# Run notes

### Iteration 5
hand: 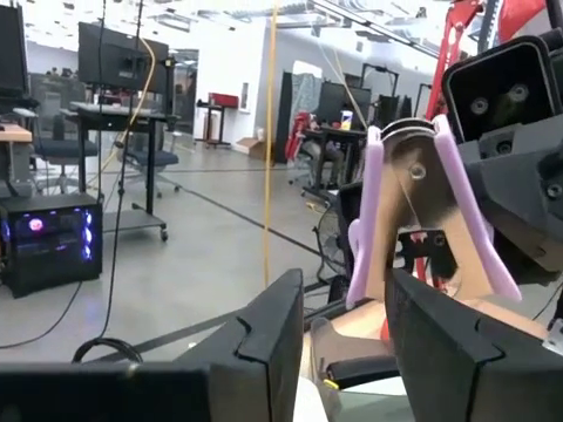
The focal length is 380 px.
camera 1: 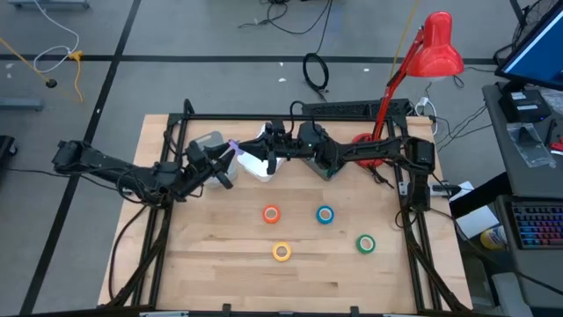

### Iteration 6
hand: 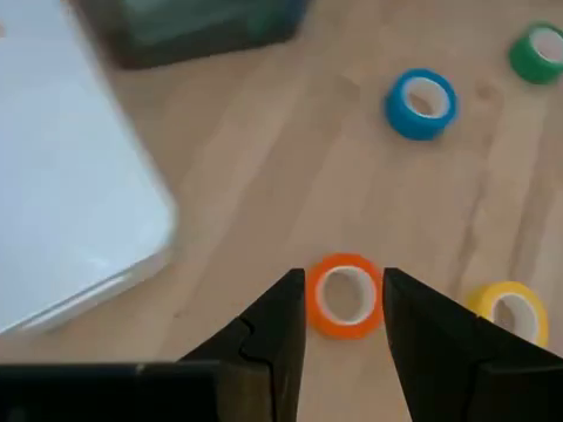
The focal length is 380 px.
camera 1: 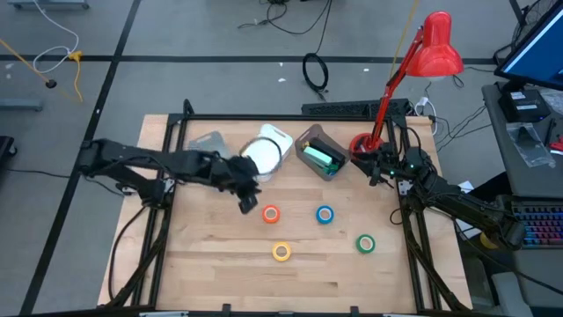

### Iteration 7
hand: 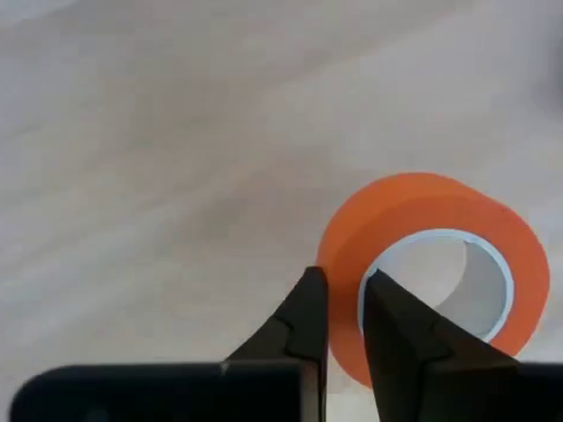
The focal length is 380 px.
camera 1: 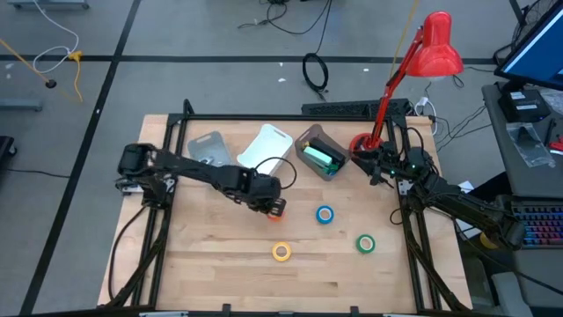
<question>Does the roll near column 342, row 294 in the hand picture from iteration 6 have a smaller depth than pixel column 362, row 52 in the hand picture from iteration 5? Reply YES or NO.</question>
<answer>YES</answer>
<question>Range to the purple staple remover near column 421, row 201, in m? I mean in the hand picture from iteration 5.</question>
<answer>around 0.10 m</answer>
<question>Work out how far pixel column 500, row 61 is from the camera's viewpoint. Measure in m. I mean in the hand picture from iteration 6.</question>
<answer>around 0.39 m</answer>
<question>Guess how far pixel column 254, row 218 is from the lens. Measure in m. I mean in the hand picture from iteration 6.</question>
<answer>around 0.31 m</answer>
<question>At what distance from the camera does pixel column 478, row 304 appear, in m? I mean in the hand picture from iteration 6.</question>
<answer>around 0.29 m</answer>
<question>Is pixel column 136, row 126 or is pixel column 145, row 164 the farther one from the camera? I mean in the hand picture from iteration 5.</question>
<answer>pixel column 145, row 164</answer>
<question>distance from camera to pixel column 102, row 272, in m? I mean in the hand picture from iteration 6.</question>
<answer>around 0.21 m</answer>
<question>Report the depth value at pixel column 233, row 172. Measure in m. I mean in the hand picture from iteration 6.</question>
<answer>around 0.32 m</answer>
